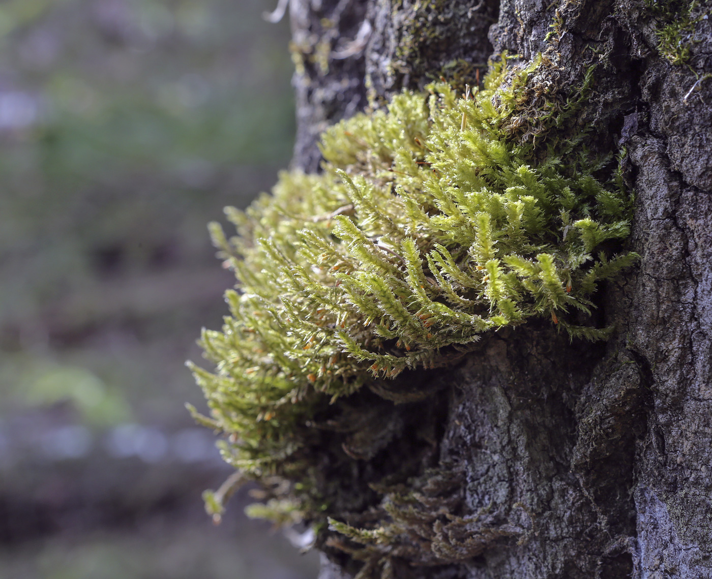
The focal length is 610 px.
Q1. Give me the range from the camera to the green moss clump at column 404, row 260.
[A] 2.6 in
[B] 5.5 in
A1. B

